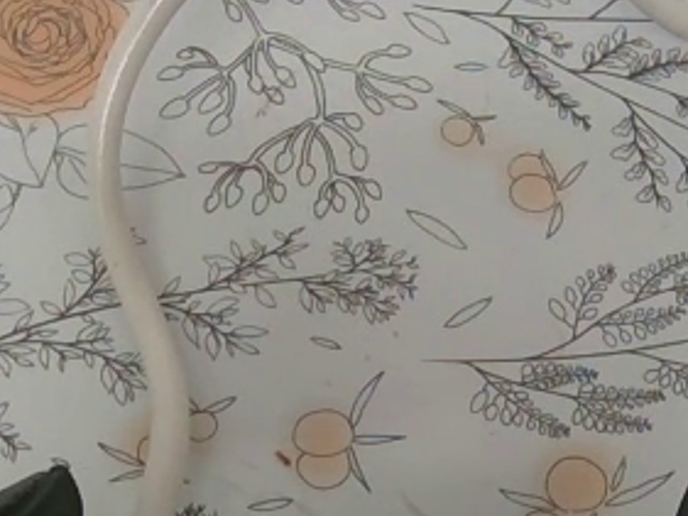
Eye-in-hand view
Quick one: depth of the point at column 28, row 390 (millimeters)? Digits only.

179

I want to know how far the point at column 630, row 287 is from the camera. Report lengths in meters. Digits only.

0.191

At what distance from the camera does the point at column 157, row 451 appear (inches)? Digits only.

6.9

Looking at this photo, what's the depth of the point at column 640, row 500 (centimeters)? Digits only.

17.3

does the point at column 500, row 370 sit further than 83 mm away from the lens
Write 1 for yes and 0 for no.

1

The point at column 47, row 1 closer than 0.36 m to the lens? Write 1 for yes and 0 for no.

1

